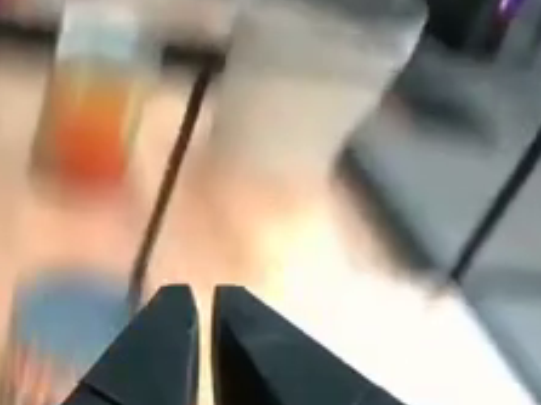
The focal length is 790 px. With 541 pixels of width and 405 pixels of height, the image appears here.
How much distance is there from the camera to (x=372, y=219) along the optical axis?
0.610m

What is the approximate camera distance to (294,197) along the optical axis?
593 millimetres

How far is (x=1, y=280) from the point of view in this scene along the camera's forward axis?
0.414 meters

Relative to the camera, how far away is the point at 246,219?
0.550 m

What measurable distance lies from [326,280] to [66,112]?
19.8 cm

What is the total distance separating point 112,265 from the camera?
1.505ft

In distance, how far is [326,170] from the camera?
621 millimetres

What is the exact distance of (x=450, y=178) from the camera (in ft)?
8.805

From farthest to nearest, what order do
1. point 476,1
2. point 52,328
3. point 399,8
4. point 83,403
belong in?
point 476,1
point 399,8
point 52,328
point 83,403

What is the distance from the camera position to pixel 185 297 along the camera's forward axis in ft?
0.325

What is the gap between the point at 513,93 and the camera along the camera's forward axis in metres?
3.545

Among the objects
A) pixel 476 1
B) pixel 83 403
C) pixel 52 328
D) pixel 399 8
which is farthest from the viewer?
pixel 476 1

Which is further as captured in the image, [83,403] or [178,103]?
[178,103]

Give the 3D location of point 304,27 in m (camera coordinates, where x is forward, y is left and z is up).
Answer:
(0.535, -0.021, 0.116)

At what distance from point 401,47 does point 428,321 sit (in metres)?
0.197

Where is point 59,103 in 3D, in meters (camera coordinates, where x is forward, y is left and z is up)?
(0.472, 0.130, 0.061)

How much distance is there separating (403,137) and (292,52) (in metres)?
2.317

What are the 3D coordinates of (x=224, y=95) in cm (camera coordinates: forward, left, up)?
(60.6, 3.7, 8.2)

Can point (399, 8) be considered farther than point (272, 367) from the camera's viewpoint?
Yes

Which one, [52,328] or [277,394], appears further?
[52,328]

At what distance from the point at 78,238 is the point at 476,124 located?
9.211 feet

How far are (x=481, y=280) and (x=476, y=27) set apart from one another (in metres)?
1.669

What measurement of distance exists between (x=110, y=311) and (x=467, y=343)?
0.205 metres
